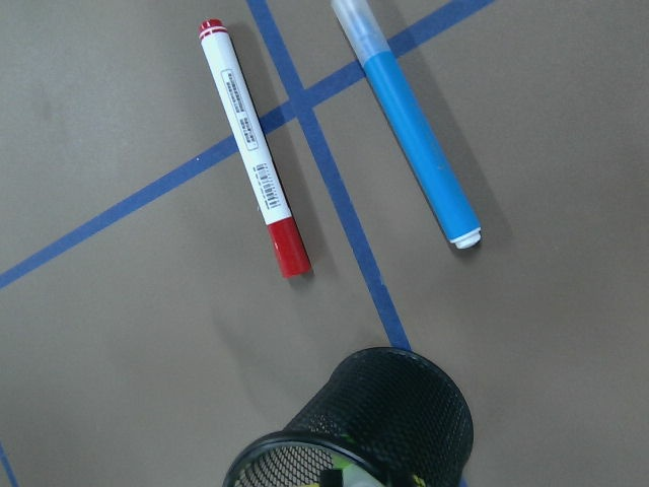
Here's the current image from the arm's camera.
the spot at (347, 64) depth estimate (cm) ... 23.6
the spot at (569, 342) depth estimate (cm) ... 21.4
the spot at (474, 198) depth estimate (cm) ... 22.1
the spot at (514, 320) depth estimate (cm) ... 22.2
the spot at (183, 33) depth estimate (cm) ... 27.2
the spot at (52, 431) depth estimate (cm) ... 38.5
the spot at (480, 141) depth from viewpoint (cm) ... 21.6
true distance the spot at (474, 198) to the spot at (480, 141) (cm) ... 2.6
